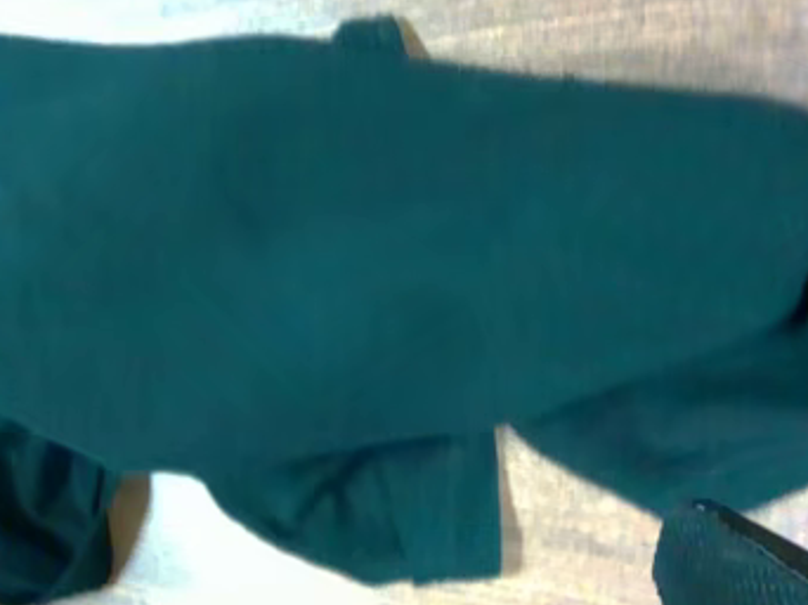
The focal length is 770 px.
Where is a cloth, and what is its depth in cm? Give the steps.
Pixel: (249, 261)
Edges: (323, 564), (332, 44)
Size in the image = √((332 - 323)² + (564 - 44)²) = 520 px
Actual size ≈ 18.0 cm
Distance from the camera = focal length · actual size / size in the image = 770 · 18.0 / 520 = 26.7 cm
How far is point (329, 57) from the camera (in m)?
0.26
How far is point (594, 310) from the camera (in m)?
0.22
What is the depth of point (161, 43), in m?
0.30
